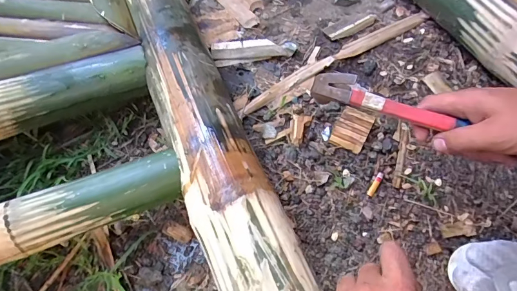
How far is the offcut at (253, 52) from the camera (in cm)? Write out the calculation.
Opposite edges: (211, 57), (295, 44)
Real size ≈ 14.8 cm
Apparent size = √((295 - 211)² + (57 - 44)²) = 85 px
Focal length ≈ 370 px
Distance from the camera = focal length · real size / apparent size = 370 · 14.8 / 85 = 64.4 cm
